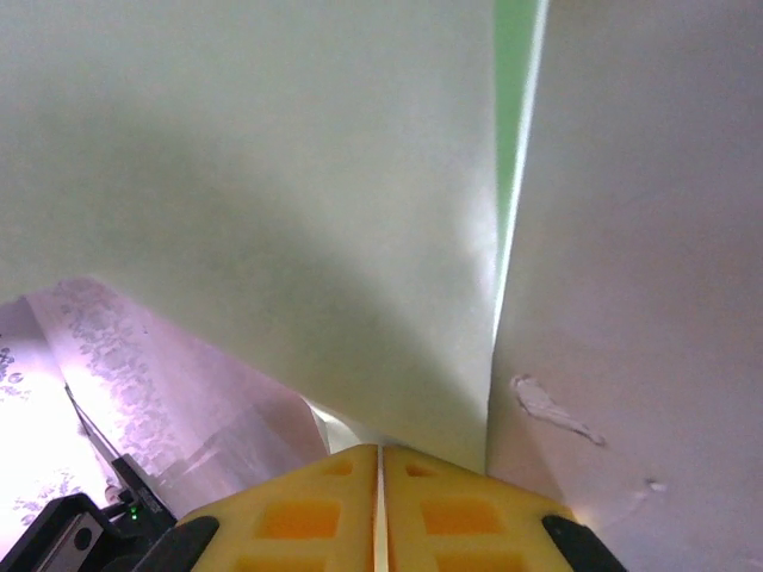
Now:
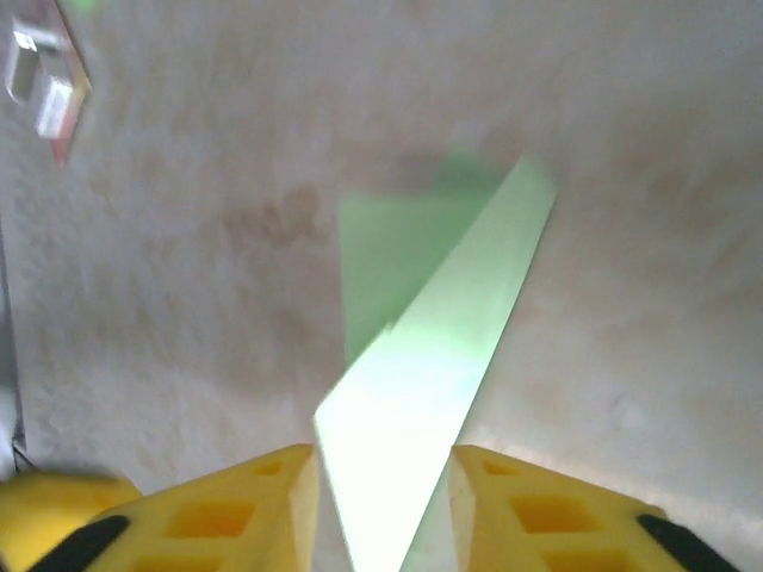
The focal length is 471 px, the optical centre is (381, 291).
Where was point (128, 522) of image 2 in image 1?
on the gripper
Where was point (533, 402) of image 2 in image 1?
[715, 301]
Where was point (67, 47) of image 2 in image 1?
out of view
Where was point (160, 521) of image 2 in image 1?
on the gripper
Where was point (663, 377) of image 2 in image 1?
out of view
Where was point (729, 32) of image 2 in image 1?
out of view
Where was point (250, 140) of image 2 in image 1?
out of view
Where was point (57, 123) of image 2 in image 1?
out of view
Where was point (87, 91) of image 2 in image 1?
out of view
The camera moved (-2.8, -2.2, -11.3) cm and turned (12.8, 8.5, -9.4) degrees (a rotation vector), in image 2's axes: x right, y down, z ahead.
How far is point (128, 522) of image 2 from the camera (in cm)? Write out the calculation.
Match in image 1: it moves with the camera, so can't triangulate
Estimated depth: about 6.2 cm
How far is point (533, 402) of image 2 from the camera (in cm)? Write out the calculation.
Match in image 1: (715, 301)
Lens distortion: small
With the camera's turn undone = (715, 301) rotated by (-12.8, -8.5, 9.4) degrees = (616, 450)
Parallax in x = 616 - 533 = 83 px
Pixels from centre = 616 - 381 = 235 px
Depth = (focal length * move right - pixels from centre * move ahead) / parallax = (471 * (-2.8) - 235 * (-11.3)) / 83 = (-1318.8 - (-2655.5)) / 83 = 1336.7 / 83 = 16.1 cm
